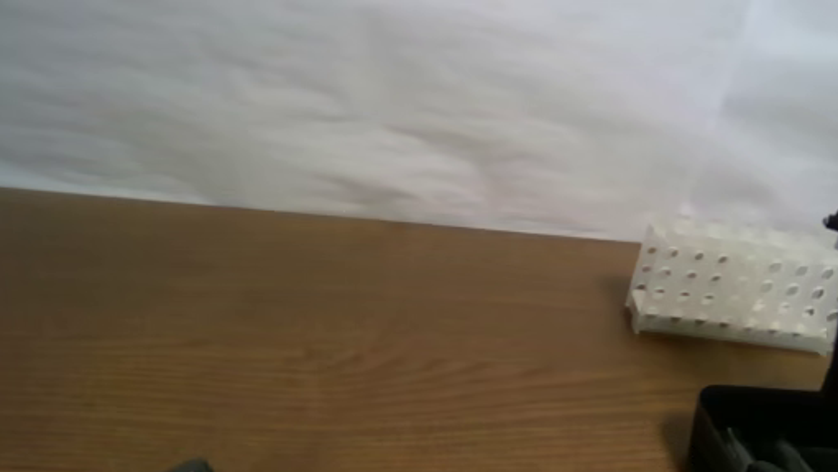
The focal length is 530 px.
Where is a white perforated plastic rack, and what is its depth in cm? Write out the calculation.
Position in the image: (738, 285)
Edge pixels: (735, 339), (748, 230)
Span in pixels = √((748 − 735)² + (339 − 230)²) = 110 px
Actual span ≈ 9.9 cm
Depth = focal length × actual span / span in pixels = 530 × 9.9 / 110 = 47.7 cm
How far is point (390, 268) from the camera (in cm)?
53.1
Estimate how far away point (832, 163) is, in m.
0.608
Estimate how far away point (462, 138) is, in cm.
59.0
